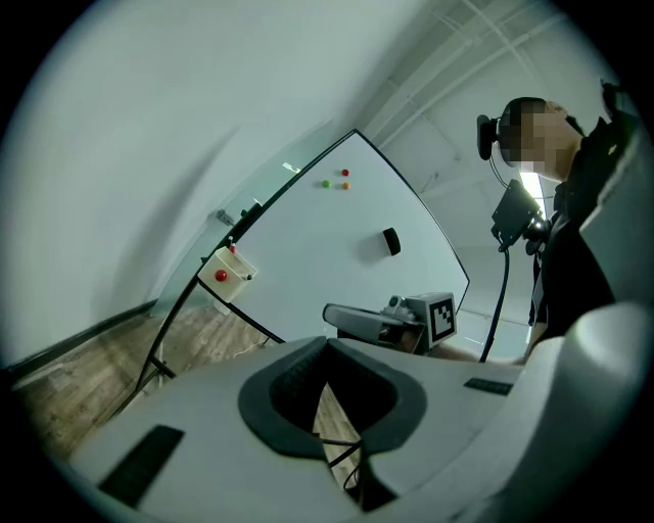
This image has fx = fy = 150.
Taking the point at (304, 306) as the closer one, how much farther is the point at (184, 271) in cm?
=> 41.3 cm
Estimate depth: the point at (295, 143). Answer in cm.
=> 113.0 cm
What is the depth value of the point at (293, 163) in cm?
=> 130.7 cm
